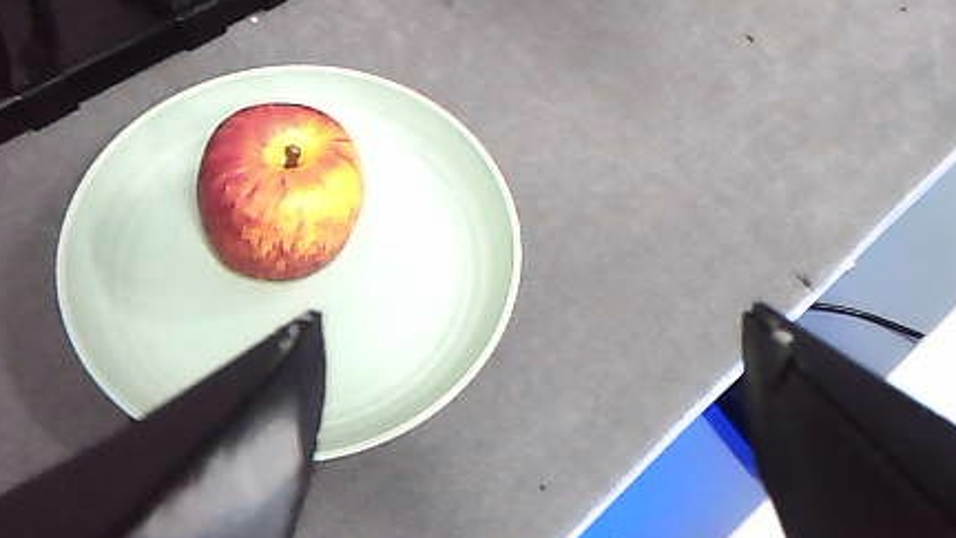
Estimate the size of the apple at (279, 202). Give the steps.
Actual span ≈ 7.8 cm
Edges: (279, 105), (279, 280)
Apparent span = 280 − 105 = 175 px
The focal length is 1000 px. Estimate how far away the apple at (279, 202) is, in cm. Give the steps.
Distance from the camera = focal length × actual span ÷ apparent span = 1000 × 7.8 ÷ 175 = 44.6 cm
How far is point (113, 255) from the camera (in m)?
0.450
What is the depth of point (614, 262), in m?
0.500
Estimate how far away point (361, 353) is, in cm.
44.5
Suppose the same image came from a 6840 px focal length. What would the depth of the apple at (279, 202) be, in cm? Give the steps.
Distance from the camera = focal length × actual span ÷ apparent span = 6840 × 7.8 ÷ 175 = 304.9 cm
